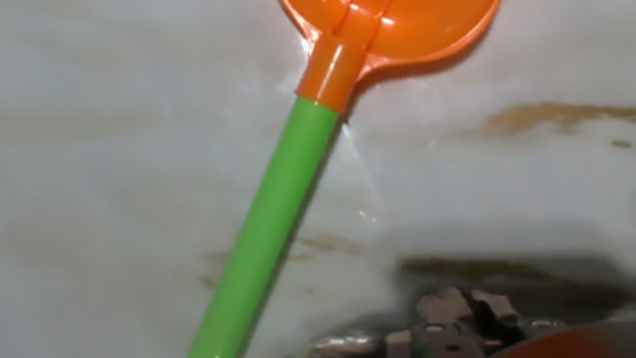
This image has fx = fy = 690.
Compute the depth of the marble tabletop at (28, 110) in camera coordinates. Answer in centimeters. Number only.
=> 32.0
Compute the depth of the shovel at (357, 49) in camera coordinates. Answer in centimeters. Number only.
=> 27.9
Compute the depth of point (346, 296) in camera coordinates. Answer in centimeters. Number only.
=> 31.2
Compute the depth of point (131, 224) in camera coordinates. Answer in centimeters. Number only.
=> 31.8
